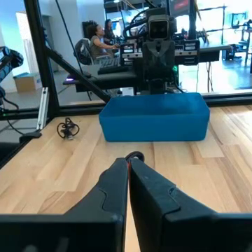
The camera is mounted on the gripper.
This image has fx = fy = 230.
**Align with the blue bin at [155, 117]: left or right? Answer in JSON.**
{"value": "right"}

